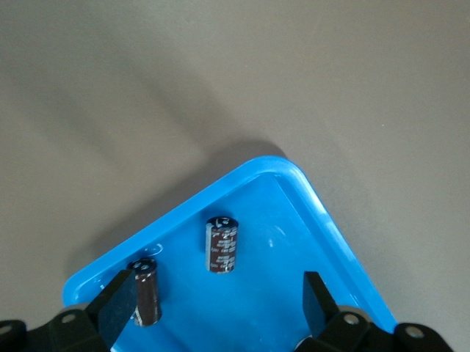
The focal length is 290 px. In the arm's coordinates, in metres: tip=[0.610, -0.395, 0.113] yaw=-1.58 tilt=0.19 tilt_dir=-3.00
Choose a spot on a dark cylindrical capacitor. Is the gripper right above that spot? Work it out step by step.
Dark cylindrical capacitor: at (221, 227)
Spot straight below the gripper: (223, 211)
Offset right in the image ~ -0.001 m
Offset up in the image ~ -0.006 m
Image right, in the arm's axes = (cos(yaw), sin(yaw)) = (cos(-1.58), sin(-1.58)) = (-0.009, -1.000)
Image up, in the arm's axes = (-sin(yaw), cos(yaw)) = (1.000, -0.009)
Move = offset right * image right + offset up * image up = -0.001 * (-0.009, -1.000) + (-0.006) * (1.000, -0.009) = (-0.006, 0.001) m
Target = tip + move = (0.610, -0.395) + (-0.006, 0.001) = (0.604, -0.394) m
Length of the move = sqrt((-0.006)**2 + 0.001**2) = 0.006 m
Lined up (within 0.02 m)? 0.006 < 0.02, so yes
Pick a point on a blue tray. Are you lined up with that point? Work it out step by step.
Blue tray: at (247, 308)
Spot straight below the gripper: (223, 211)
Offset right in the image ~ 0.022 m
Offset up in the image ~ -0.116 m
Image right, in the arm's axes = (cos(yaw), sin(yaw)) = (cos(-1.58), sin(-1.58)) = (-0.009, -1.000)
Image up, in the arm's axes = (-sin(yaw), cos(yaw)) = (1.000, -0.009)
Move = offset right * image right + offset up * image up = 0.022 * (-0.009, -1.000) + (-0.116) * (1.000, -0.009) = (-0.116, -0.021) m
Target = tip + move = (0.610, -0.395) + (-0.116, -0.021) = (0.494, -0.416) m
Length of the move = sqrt((-0.116)**2 + (-0.021)**2) = 0.118 m
Lined up (within 0.02 m)? 0.118 >= 0.02, so no
